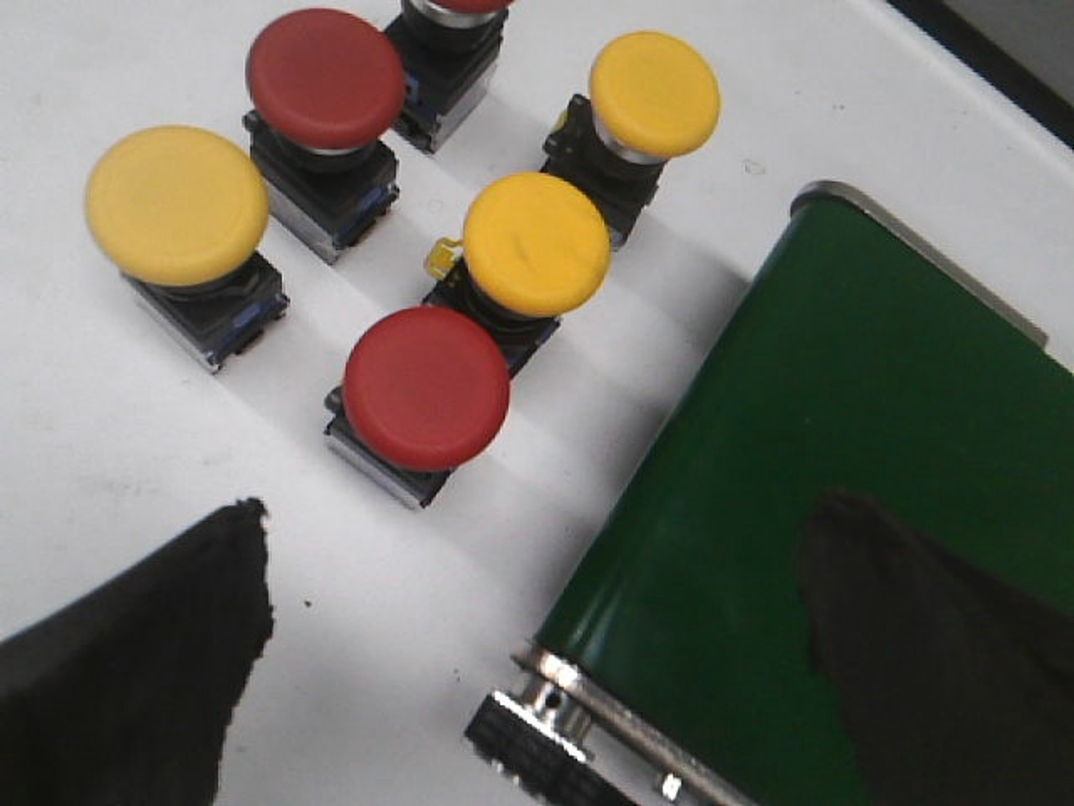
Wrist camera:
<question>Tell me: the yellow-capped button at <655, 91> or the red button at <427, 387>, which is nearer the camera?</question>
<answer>the red button</answer>
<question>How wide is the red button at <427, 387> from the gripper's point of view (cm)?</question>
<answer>3.7 cm</answer>
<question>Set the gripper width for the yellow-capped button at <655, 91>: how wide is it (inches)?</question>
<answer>1.5 in</answer>
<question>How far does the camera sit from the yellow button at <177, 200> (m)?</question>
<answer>0.184 m</answer>
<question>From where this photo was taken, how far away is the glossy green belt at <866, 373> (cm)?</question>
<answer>22.4 cm</answer>
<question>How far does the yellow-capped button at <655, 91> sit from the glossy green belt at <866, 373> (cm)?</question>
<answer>9.6 cm</answer>
